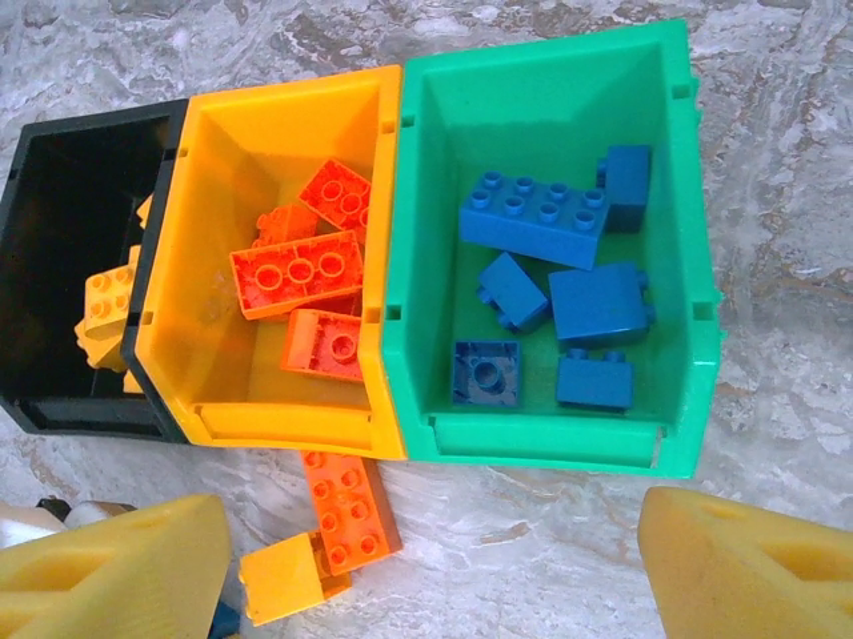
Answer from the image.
What lateral offset separates the yellow lego @ x=285, y=575 from the gripper's fingertips in mm? A rough figure will do.
My estimate is 67 mm left.
What lateral offset separates the yellow-orange bin @ x=253, y=147 from the gripper's fingertips in mm? A rough figure will do.
My estimate is 97 mm left.
What lateral offset separates the orange lego @ x=360, y=533 from the gripper's fingertips in mm? A rough figure will do.
My estimate is 33 mm left.
i need the depth for the yellow-orange bin @ x=253, y=147
Answer in mm. A rough figure will do.
Maybe 287 mm.
Looking at the wrist feed, should the fingers be moved up or down to point at the yellow-orange bin @ x=253, y=147?
Camera frame says up.
